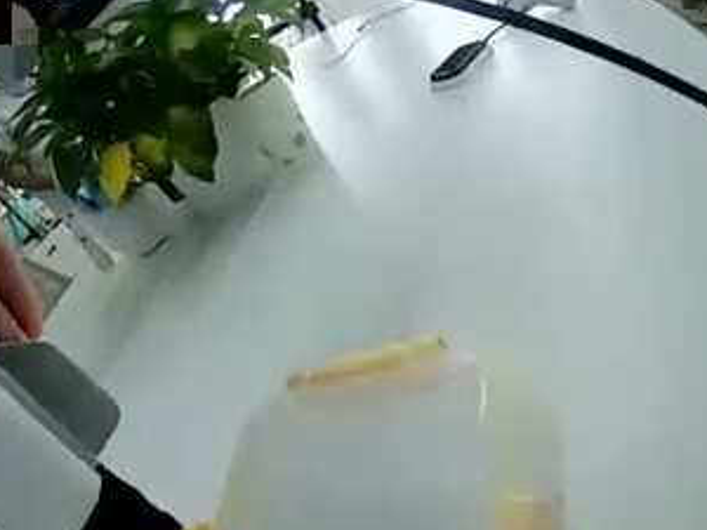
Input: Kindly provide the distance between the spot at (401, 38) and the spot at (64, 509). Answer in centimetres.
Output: 99.4
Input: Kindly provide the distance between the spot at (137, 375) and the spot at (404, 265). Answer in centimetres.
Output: 29.0
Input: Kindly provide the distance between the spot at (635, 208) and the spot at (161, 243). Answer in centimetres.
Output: 64.2
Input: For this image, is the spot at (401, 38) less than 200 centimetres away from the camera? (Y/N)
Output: Y.
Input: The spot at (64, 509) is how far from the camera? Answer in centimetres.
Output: 7.4
